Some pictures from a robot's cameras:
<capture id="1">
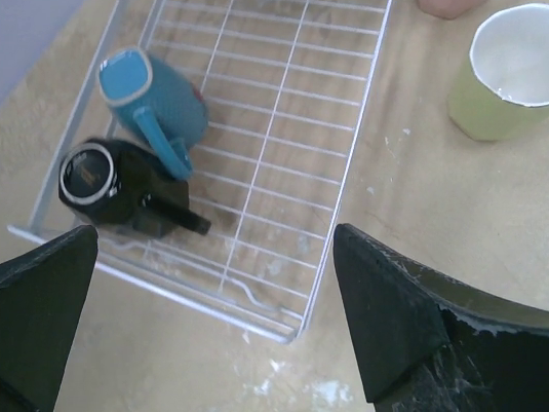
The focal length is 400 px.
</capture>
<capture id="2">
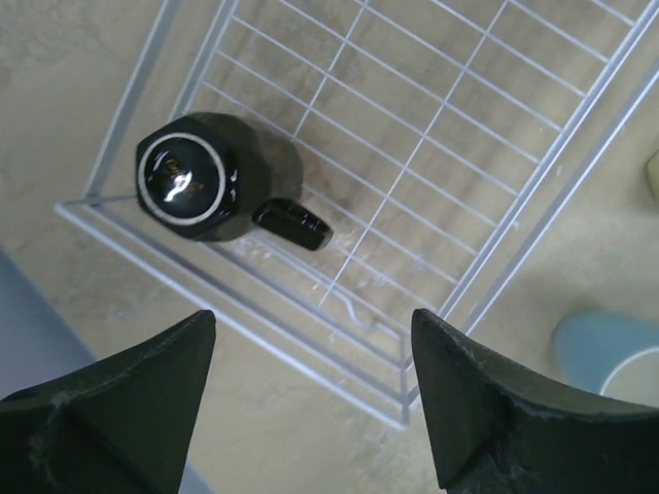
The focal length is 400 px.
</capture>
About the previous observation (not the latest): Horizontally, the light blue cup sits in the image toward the left.
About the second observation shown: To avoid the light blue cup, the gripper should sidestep left.
